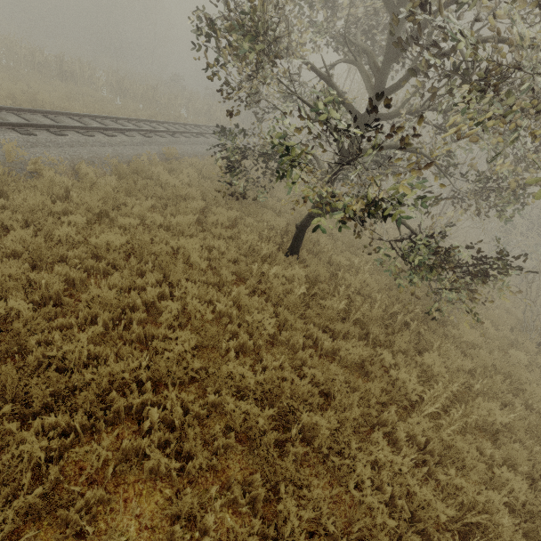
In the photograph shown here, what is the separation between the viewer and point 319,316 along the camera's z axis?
22.0 feet

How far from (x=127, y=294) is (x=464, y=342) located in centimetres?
886

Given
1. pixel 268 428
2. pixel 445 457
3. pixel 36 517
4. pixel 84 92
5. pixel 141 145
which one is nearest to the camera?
pixel 36 517

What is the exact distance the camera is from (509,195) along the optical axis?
23.2 ft

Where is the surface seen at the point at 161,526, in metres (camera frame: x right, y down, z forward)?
(-1.16, 2.71, 3.05)

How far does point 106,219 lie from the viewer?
7.07 meters

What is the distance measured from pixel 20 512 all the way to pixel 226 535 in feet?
6.47

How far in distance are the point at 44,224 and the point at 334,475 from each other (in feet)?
24.1

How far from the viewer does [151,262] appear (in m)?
6.33

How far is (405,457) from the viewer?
4454 mm

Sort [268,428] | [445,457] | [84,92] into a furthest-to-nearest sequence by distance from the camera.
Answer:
[84,92] → [445,457] → [268,428]

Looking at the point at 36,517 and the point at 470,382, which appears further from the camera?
the point at 470,382

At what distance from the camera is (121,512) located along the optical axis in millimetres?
2964

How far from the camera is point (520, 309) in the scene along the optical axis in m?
11.9

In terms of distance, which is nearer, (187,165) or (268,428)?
(268,428)

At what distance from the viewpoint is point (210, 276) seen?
6.57 m

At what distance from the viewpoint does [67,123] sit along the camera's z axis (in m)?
10.6

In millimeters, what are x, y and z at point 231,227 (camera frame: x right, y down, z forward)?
(-1331, -1484, 9682)

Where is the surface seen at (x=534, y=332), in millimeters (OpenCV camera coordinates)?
(8727, 2036, 9557)
